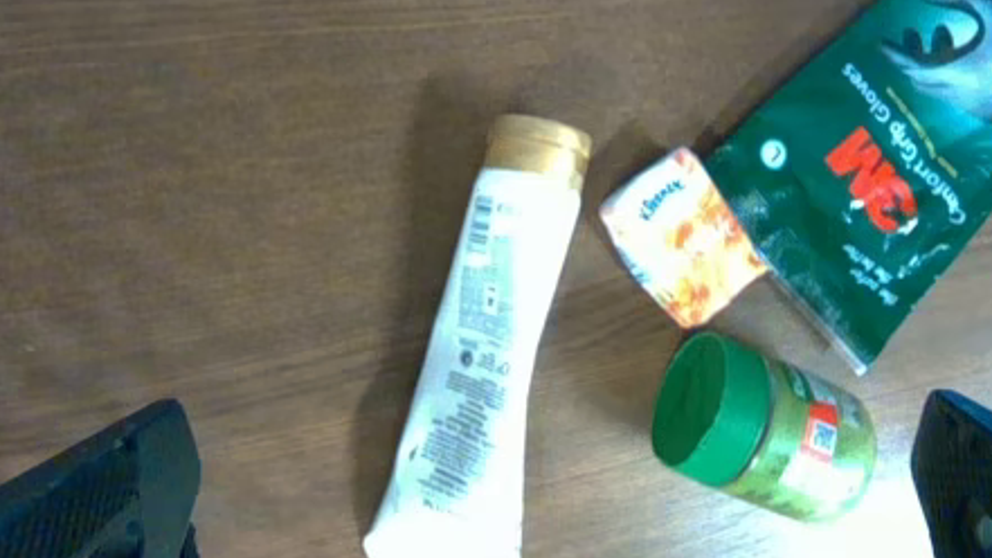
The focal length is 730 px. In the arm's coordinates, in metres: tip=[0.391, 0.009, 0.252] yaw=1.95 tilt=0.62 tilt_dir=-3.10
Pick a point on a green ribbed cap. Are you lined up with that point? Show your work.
Green ribbed cap: at (716, 397)
Going straight down, the gripper lands at: (431, 316)
Gap right in the picture ≈ 0.119 m
Gap up in the picture ≈ -0.033 m
Picture right, in the arm's axes = (cos(yaw), sin(yaw)) = (cos(1.95), sin(1.95)) = (-0.370, 0.929)
Picture up, in the arm's axes = (-sin(yaw), cos(yaw)) = (-0.929, -0.370)
Move = gap right · picture right + gap up · picture up = 0.119 · (-0.370, 0.929) + (-0.033) · (-0.929, -0.370) = (-0.013, 0.123) m
Goal = tip + move = (0.391, 0.009) + (-0.013, 0.123) = (0.378, 0.132) m
Length of the move = √((-0.013)² + 0.123²) = 0.124 m
Lined up (within 0.02 m)? 0.124 ≥ 0.02, so no
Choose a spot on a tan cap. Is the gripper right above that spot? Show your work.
Tan cap: at (536, 145)
Going straight down, the gripper lands at: (431, 316)
Gap right in the picture ≈ 0.041 m
Gap up in the picture ≈ 0.077 m
Picture right, in the arm's axes = (cos(yaw), sin(yaw)) = (cos(1.95), sin(1.95)) = (-0.370, 0.929)
Picture up, in the arm's axes = (-sin(yaw), cos(yaw)) = (-0.929, -0.370)
Move = gap right · picture right + gap up · picture up = 0.041 · (-0.370, 0.929) + 0.077 · (-0.929, -0.370) = (-0.087, 0.010) m
Goal = tip + move = (0.391, 0.009) + (-0.087, 0.010) = (0.304, 0.019) m
Length of the move = √((-0.087)² + 0.010²) = 0.088 m
Lined up (within 0.02 m)? 0.088 ≥ 0.02, so no
